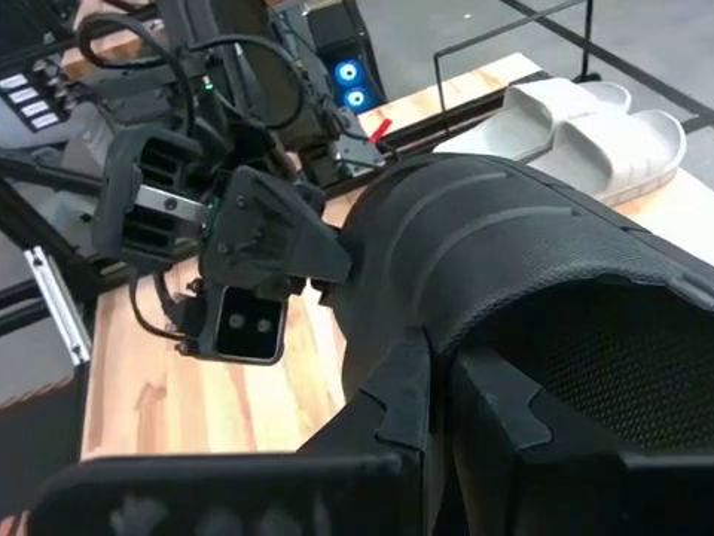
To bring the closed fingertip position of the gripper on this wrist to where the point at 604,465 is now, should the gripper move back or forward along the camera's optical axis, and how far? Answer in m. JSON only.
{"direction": "back", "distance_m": 0.072}

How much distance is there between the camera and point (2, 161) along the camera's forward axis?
1.822ft

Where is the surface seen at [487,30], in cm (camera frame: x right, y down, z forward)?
(77.3, -140.6, 278.4)

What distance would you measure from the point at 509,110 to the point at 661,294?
55.1 cm

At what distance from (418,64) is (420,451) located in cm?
294.0

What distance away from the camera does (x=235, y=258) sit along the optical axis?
24.1cm

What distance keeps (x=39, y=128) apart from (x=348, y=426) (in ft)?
6.193

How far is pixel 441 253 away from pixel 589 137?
17.79 inches

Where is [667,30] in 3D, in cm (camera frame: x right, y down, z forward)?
(158.8, -121.7, 231.1)

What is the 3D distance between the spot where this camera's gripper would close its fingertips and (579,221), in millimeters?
44

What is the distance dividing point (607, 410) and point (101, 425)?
1.915ft

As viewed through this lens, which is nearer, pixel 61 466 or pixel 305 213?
pixel 305 213

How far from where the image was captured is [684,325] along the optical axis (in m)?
0.099

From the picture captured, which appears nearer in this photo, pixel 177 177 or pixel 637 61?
pixel 177 177

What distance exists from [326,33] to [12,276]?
177.7 centimetres

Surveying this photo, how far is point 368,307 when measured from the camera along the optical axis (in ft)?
0.498

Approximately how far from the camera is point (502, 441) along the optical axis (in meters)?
0.061

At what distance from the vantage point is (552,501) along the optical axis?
46 mm

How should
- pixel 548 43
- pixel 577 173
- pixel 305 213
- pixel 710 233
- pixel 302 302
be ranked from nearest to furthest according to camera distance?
1. pixel 305 213
2. pixel 710 233
3. pixel 577 173
4. pixel 302 302
5. pixel 548 43

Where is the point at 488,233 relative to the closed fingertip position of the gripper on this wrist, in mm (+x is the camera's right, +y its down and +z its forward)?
(9, -26, 0)

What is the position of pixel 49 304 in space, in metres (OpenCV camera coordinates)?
(-0.381, 0.045, 0.636)

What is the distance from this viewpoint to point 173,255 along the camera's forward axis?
9.87 inches

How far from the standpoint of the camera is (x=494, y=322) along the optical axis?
8.9cm

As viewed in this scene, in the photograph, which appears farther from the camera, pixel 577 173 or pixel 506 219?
pixel 577 173

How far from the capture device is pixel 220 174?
0.253 m

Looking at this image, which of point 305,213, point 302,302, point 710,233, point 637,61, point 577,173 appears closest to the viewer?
point 305,213

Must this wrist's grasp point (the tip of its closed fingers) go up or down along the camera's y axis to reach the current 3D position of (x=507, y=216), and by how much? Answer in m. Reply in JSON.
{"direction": "up", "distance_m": 0.030}
